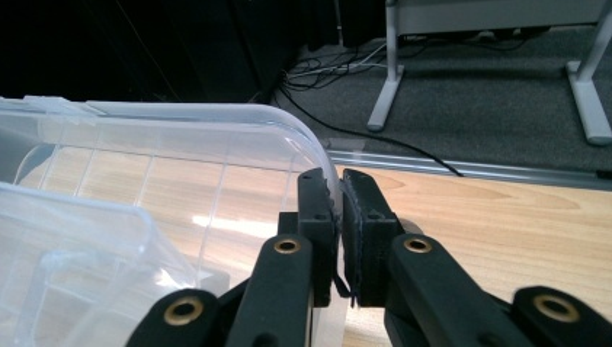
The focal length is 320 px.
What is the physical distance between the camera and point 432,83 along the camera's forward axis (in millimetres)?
1524

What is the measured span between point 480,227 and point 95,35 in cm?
141.5

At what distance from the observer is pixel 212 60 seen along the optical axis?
4.605 feet

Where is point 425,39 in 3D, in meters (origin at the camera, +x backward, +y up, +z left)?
(-1.804, 0.769, -0.685)

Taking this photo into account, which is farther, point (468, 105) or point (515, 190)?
point (468, 105)

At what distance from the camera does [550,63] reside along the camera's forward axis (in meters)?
1.449

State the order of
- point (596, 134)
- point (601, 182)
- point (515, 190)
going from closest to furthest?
point (515, 190), point (601, 182), point (596, 134)

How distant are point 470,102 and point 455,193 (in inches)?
49.57

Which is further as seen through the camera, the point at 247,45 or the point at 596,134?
the point at 247,45

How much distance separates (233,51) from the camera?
54.65 inches

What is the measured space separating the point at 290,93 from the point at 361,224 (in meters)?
1.704

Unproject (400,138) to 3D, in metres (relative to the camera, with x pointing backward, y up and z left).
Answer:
(-1.305, 0.144, -0.390)

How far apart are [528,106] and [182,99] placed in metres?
1.514

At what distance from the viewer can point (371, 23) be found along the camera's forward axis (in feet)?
5.873

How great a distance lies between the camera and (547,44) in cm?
155.2

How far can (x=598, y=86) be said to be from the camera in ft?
4.196

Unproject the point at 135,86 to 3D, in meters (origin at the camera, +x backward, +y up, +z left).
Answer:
(-1.309, 0.364, 0.708)

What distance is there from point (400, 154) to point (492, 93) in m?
0.547

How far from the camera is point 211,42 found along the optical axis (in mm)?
1346

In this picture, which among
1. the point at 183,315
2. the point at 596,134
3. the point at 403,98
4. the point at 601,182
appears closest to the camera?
the point at 183,315

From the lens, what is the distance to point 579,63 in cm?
134.3

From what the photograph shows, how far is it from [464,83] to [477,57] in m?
0.250
